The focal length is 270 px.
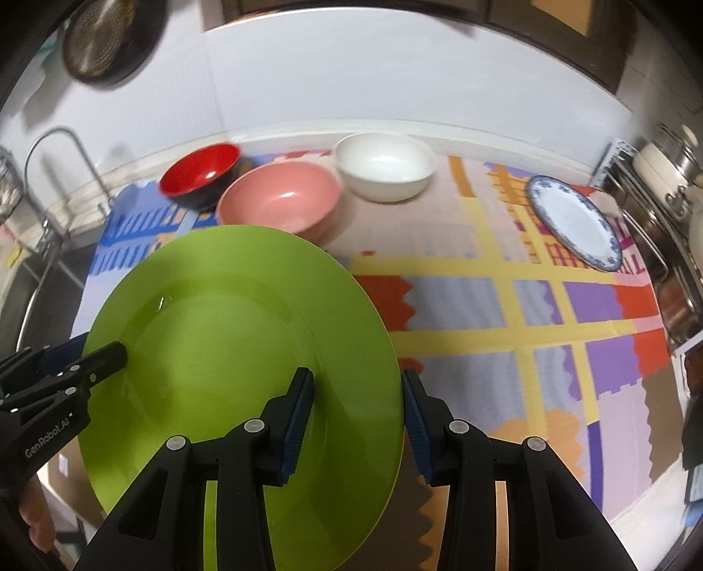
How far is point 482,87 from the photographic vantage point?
26.4 cm

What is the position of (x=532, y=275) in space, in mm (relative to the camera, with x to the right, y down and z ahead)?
(203, -31, 262)

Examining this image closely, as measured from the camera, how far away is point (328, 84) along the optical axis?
0.28m

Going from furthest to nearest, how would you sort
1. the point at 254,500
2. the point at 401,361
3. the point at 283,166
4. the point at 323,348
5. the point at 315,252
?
1. the point at 283,166
2. the point at 401,361
3. the point at 315,252
4. the point at 323,348
5. the point at 254,500

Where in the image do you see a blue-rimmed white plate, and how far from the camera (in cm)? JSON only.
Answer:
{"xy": [574, 220], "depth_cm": 32.0}

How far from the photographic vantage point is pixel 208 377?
13.1 centimetres

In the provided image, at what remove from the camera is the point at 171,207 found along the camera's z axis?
31.5 centimetres

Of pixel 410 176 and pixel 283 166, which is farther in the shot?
pixel 410 176

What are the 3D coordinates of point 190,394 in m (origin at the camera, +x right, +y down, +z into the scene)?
(-0.094, 0.052, 0.127)

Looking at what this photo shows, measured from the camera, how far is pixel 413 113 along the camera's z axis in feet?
1.04

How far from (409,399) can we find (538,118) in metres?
0.48

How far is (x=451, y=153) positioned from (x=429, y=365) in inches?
12.89

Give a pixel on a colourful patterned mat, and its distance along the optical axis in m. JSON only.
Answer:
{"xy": [505, 308], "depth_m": 0.240}

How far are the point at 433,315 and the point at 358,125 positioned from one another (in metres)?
0.29

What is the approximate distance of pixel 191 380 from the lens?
130mm

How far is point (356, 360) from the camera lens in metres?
0.11

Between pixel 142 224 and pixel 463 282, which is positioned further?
pixel 142 224

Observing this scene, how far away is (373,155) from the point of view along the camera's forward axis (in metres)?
0.32

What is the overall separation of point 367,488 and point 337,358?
56 millimetres
